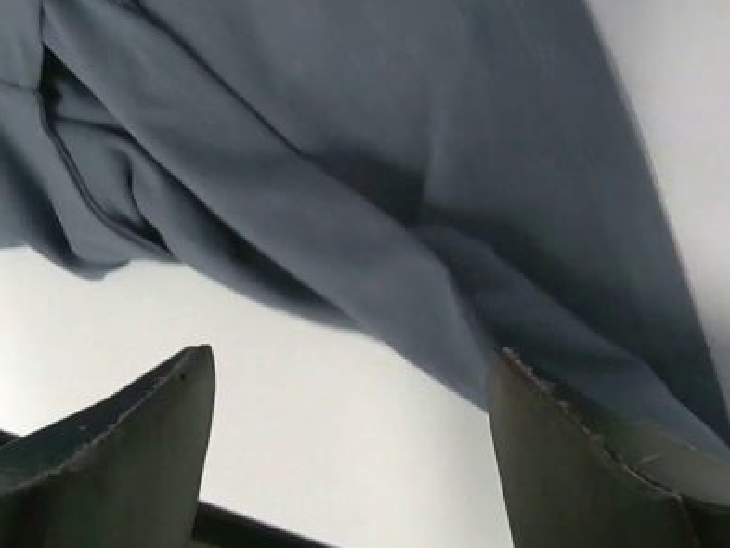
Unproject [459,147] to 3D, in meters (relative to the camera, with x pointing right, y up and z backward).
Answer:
(0.037, 0.049, -0.282)

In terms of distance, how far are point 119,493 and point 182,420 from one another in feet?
0.094

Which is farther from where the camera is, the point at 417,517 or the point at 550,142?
the point at 417,517

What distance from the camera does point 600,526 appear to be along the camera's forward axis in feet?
0.272

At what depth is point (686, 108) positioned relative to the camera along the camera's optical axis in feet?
0.789

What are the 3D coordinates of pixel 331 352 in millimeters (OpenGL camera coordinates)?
(-17, -38, -361)

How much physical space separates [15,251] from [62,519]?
16.15 inches

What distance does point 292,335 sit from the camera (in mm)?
368

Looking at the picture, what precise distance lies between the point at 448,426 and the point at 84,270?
0.685 ft

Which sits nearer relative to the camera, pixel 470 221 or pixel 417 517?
pixel 470 221

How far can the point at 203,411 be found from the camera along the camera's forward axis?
0.430 ft

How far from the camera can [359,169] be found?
0.303m

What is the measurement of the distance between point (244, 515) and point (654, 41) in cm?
35.7

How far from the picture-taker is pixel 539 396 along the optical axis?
0.363 feet

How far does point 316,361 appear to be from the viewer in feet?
1.210

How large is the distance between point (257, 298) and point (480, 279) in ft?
0.322

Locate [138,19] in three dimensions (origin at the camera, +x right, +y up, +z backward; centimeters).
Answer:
(-9.7, 10.9, -30.3)

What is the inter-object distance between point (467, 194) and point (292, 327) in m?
0.124

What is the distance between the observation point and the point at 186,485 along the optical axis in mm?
121

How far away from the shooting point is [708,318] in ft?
0.891

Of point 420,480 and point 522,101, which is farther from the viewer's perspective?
point 420,480
